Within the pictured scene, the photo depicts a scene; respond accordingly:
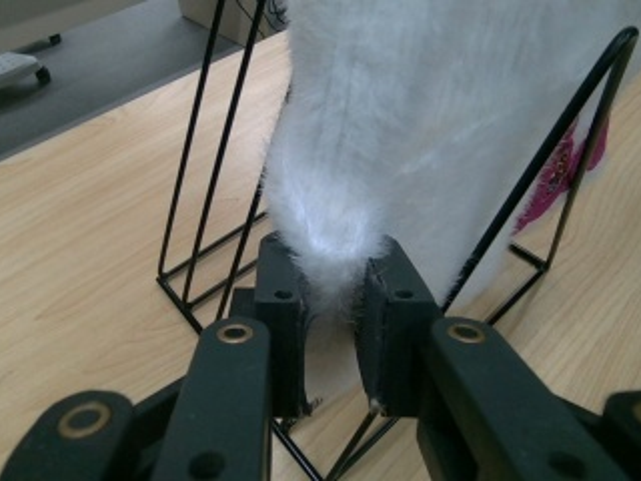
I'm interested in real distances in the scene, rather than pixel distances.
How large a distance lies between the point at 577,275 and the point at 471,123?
222mm

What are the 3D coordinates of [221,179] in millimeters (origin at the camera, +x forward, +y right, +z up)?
(341, -79, 49)

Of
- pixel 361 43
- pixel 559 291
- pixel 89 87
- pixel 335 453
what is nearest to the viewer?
pixel 361 43

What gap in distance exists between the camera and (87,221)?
1.016 ft

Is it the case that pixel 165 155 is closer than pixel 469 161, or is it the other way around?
pixel 469 161

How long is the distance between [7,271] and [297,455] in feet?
0.759

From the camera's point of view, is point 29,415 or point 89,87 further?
point 89,87

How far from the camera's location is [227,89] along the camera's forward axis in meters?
0.427

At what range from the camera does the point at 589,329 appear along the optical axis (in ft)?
0.845

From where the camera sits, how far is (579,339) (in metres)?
0.253

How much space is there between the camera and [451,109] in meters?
0.098

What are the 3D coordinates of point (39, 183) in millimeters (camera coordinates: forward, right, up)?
(338, -232, 47)

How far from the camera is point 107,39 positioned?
1764 millimetres

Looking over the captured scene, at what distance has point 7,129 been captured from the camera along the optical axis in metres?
1.361

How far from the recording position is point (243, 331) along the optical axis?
0.071 metres

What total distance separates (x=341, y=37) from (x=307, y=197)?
31 mm

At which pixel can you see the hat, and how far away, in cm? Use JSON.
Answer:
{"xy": [445, 131], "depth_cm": 10.1}

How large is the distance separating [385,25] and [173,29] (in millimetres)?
2039
